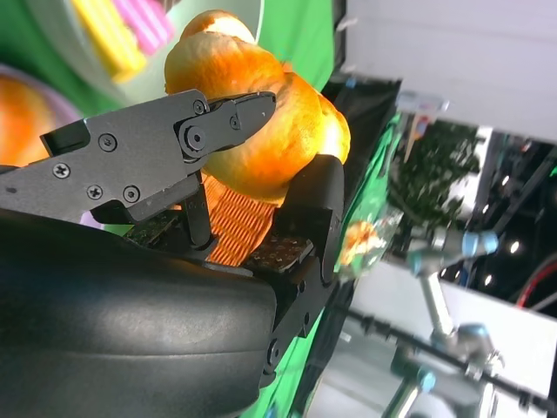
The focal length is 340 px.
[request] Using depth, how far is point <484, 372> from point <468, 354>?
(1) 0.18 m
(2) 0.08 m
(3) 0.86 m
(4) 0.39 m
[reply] 3
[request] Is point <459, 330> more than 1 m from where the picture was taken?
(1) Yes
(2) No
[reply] 1
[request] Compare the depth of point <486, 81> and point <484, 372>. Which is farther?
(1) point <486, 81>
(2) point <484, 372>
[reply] 1
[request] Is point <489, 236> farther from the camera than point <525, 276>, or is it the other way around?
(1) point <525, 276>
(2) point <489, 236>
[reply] 1
